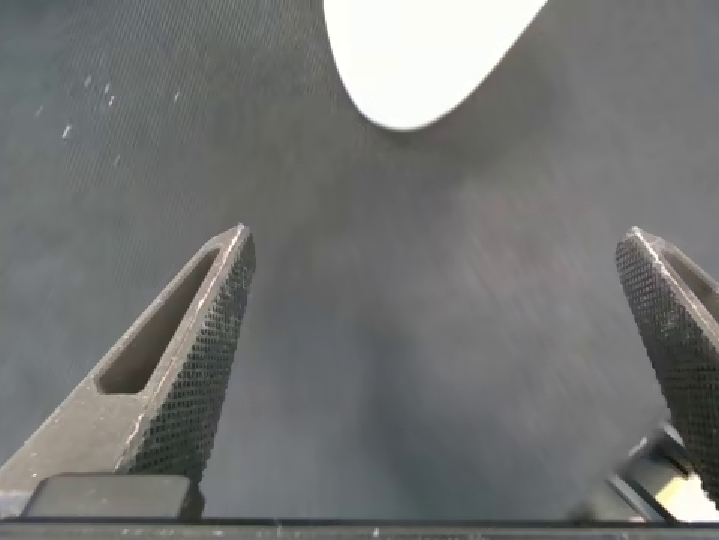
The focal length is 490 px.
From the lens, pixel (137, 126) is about 0.227 m away.
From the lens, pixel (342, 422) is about 0.214 m away.
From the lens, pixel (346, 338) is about 0.219 m away.
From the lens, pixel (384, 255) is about 0.224 m away.
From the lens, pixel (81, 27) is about 0.233 m away.
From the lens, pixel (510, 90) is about 0.238 m away.
